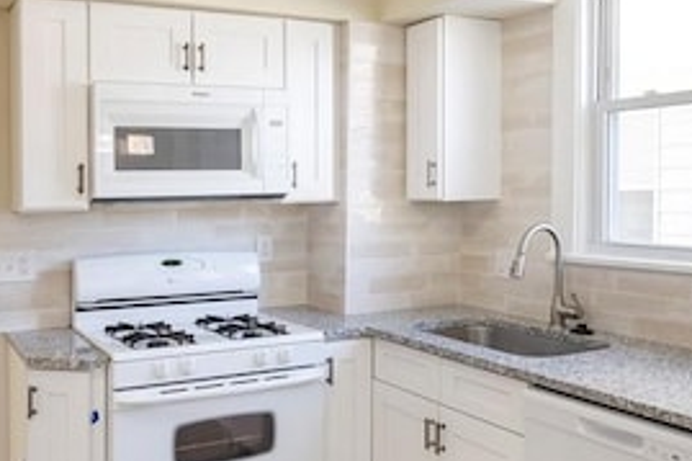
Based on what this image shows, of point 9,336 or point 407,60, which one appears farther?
point 407,60

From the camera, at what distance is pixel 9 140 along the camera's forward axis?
3.21m

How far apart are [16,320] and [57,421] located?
25.3 inches

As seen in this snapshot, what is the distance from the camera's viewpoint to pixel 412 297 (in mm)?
3777

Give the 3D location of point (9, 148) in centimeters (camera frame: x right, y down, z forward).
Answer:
(-128, -31, 321)

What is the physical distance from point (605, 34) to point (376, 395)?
1.61 m

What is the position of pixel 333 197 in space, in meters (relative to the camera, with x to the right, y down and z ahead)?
(-0.06, -0.14, 3.65)

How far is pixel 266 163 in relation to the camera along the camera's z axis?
3.43 m

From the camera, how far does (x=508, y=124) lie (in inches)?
142

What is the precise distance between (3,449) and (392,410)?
1.51m

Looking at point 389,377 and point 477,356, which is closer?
point 477,356

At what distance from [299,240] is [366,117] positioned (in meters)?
0.64

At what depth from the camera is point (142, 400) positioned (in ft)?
8.93

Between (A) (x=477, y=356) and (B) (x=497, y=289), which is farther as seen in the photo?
(B) (x=497, y=289)

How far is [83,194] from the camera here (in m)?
3.10

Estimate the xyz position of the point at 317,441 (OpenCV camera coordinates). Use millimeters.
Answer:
(-108, 787, 3119)

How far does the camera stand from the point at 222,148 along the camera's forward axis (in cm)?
335

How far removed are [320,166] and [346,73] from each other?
408 mm

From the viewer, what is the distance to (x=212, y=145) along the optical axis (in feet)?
10.9

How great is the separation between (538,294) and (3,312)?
2103mm

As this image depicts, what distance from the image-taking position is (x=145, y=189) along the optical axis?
3164 millimetres
